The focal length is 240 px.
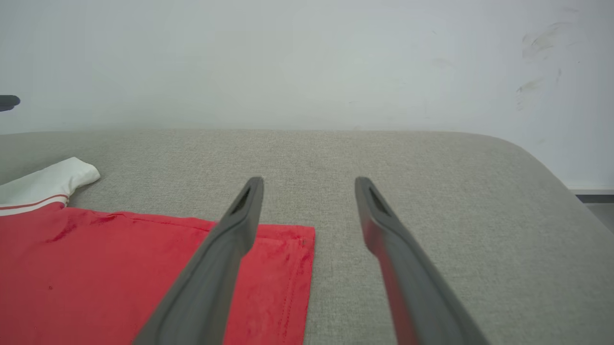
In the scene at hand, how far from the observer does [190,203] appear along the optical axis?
0.855ft

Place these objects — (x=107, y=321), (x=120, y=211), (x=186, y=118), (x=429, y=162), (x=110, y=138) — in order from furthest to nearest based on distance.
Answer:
(x=186, y=118) > (x=110, y=138) > (x=429, y=162) > (x=120, y=211) > (x=107, y=321)

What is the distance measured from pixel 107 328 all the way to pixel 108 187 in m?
0.181

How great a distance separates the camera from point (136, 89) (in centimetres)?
53.2

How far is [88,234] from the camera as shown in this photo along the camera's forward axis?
0.230m

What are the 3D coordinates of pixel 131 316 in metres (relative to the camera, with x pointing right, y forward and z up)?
(-0.133, 0.173, -0.112)

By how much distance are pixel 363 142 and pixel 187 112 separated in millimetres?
430

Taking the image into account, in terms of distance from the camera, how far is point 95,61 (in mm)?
496

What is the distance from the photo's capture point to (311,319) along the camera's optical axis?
0.174m

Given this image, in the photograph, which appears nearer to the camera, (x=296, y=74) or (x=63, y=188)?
(x=63, y=188)

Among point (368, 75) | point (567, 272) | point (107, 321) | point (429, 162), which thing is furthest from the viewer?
point (368, 75)

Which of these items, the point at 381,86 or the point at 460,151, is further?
the point at 381,86

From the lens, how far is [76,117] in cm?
59.6

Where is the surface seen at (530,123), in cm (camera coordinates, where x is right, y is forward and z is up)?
(51.1, 52.1, 10.5)

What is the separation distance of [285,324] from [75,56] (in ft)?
2.263

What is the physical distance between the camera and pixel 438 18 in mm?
410

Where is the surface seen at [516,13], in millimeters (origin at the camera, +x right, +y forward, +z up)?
(372, 395, 277)

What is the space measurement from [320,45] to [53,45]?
1.893 ft

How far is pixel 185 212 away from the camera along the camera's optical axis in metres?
0.251

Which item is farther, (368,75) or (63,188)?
(368,75)

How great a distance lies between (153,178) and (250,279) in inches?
7.72

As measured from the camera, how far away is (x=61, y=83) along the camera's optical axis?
0.535 m

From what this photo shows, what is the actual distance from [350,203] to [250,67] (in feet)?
1.218
